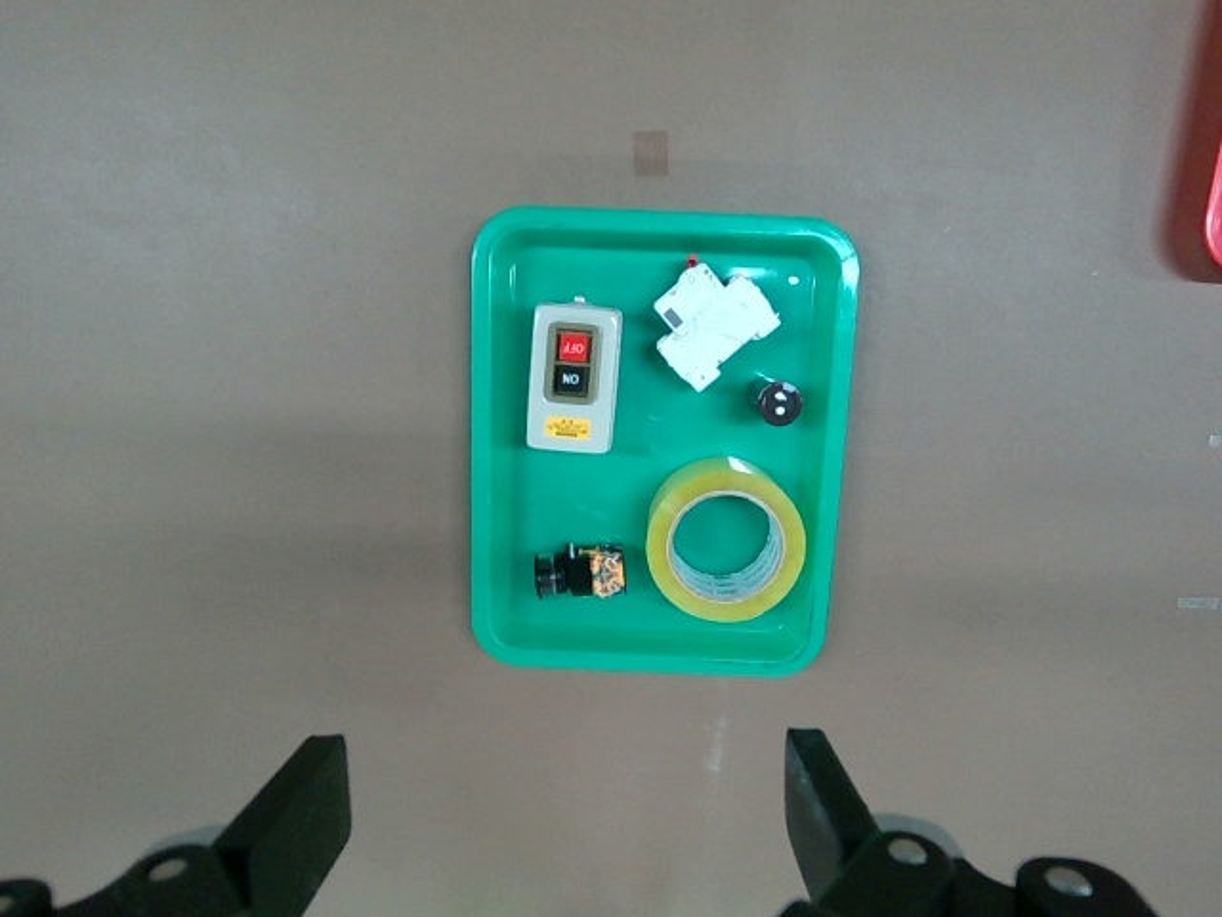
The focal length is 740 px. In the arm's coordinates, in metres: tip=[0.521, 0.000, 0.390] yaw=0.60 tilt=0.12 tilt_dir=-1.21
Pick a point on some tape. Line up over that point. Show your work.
Tape: at (736, 597)
Where the gripper would land: (618, 440)
Gap right in the picture ≈ 0.083 m
Gap up in the picture ≈ -0.107 m
Picture right, in the arm's axes = (cos(yaw), sin(yaw)) = (cos(0.60), sin(0.60)) = (0.825, 0.565)
Picture up, in the arm's axes = (-sin(yaw), cos(yaw)) = (-0.565, 0.825)
Move = gap right × picture right + gap up × picture up = 0.083 × (0.825, 0.565) + (-0.107) × (-0.565, 0.825) = (0.129, -0.041) m
Target = tip + move = (0.521, 0.000) + (0.129, -0.041) = (0.650, -0.041) m
Length of the move = √(0.129² + (-0.041)²) = 0.135 m
Lined up already (within 0.02 m)? 0.135 ≥ 0.02, so no
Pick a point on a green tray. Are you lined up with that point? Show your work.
Green tray: at (537, 501)
Where the gripper would land: (618, 440)
Gap right in the picture ≈ -0.062 m
Gap up in the picture ≈ -0.046 m
Picture right, in the arm's axes = (cos(yaw), sin(yaw)) = (cos(0.60), sin(0.60)) = (0.825, 0.565)
Picture up, in the arm's axes = (-sin(yaw), cos(yaw)) = (-0.565, 0.825)
Move = gap right × picture right + gap up × picture up = -0.062 × (0.825, 0.565) + (-0.046) × (-0.565, 0.825) = (-0.025, -0.073) m
Target = tip + move = (0.521, 0.000) + (-0.025, -0.073) = (0.496, -0.073) m
Length of the move = √((-0.025)² + (-0.073)²) = 0.077 m
Lined up (within 0.02 m)? 0.077 ≥ 0.02, so no
